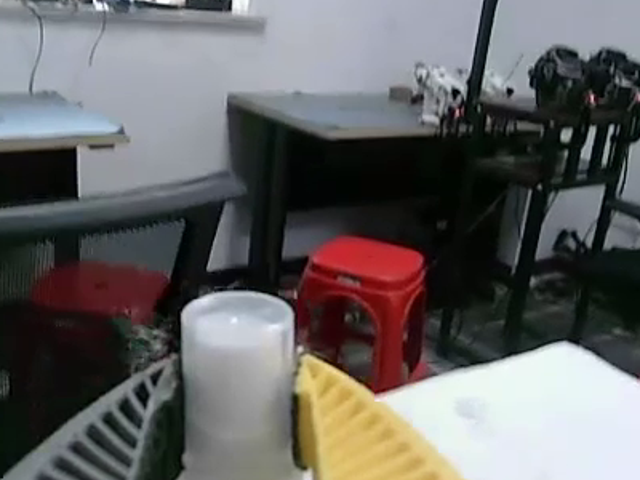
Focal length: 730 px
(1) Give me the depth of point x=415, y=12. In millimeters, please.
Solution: Roughly 2442 millimeters from the viewpoint.
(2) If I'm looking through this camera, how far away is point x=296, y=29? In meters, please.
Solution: Estimated at 2.247 meters.
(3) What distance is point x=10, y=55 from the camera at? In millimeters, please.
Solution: Roughly 1833 millimeters from the viewpoint.
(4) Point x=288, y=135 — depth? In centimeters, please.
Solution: 211.7 centimeters, roughly.
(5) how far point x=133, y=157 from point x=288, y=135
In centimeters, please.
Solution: That's roughly 46.8 centimeters.
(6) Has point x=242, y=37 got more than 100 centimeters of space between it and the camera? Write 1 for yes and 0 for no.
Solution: 1
